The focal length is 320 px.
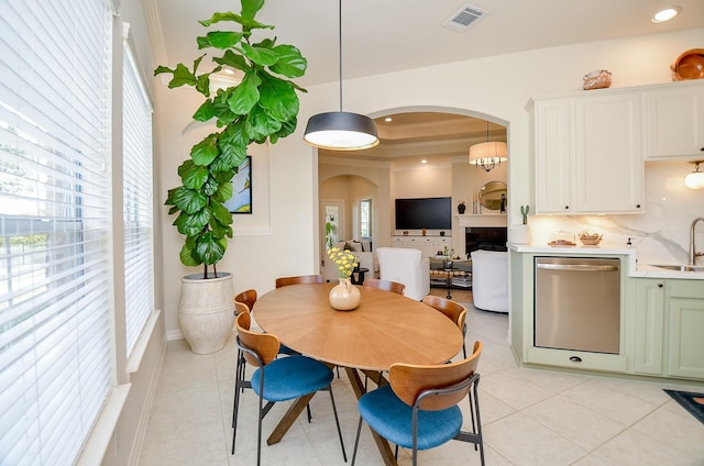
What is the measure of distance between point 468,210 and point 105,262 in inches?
298

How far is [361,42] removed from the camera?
120 inches

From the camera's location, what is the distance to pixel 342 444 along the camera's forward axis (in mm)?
1825

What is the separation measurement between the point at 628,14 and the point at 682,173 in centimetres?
147

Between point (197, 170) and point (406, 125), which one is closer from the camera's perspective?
point (197, 170)

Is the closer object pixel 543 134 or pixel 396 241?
pixel 543 134

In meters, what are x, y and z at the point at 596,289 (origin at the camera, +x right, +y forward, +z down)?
(1.99, 2.64, 0.46)

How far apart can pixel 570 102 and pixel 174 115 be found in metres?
3.94

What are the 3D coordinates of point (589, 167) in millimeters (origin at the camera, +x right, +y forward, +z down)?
(2103, 2879, -581)

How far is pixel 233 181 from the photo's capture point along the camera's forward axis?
395 cm

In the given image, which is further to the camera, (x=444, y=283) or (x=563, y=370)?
(x=444, y=283)

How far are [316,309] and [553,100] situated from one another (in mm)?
2804

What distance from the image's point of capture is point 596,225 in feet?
10.3

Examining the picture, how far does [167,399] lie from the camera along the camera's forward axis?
2.41 metres

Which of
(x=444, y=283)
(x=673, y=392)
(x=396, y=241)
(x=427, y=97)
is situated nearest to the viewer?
(x=673, y=392)

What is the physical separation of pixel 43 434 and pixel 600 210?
12.1ft

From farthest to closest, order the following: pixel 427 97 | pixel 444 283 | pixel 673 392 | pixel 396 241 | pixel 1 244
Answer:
pixel 396 241
pixel 444 283
pixel 427 97
pixel 673 392
pixel 1 244

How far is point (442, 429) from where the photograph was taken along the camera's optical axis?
138cm

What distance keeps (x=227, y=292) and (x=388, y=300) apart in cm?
178

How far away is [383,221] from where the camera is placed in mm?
8695

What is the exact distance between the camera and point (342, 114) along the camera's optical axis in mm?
2082

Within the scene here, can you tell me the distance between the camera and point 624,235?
10.1ft

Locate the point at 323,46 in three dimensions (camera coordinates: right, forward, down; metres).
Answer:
(-0.27, 3.11, -1.79)
